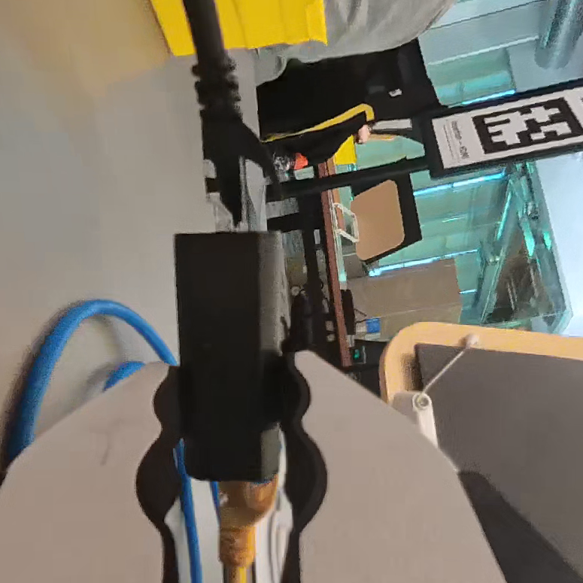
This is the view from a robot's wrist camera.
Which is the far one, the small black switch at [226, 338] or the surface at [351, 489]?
the small black switch at [226, 338]

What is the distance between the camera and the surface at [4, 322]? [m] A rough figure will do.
0.18 m

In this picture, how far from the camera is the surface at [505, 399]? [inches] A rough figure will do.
18 in

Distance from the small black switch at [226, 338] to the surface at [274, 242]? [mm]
21 mm

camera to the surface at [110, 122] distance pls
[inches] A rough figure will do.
12 in

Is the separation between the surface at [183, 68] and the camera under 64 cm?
yes

